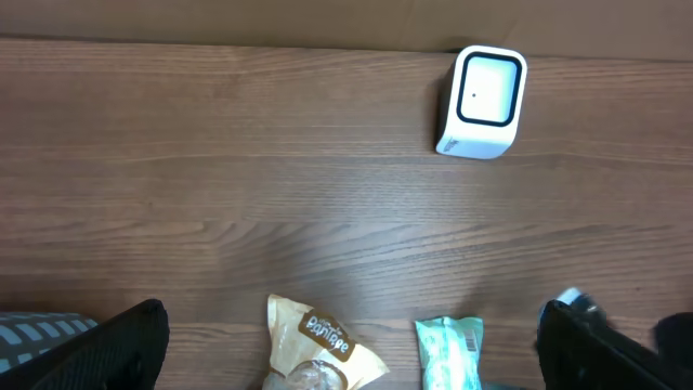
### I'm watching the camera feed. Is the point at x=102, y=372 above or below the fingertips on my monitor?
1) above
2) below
2

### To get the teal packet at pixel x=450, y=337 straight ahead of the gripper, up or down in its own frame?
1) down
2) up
1

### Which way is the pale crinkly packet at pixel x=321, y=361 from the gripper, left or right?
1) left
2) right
1

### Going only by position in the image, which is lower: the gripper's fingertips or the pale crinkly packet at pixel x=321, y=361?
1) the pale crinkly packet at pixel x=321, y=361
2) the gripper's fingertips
1

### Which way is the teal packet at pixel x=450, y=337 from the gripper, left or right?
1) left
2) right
2

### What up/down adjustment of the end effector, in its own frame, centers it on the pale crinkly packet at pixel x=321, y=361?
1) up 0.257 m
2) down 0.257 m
2

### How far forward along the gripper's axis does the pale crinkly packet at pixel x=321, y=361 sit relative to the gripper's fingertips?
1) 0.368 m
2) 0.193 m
2

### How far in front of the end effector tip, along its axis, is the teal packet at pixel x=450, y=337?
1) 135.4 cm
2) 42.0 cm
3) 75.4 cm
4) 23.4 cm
4

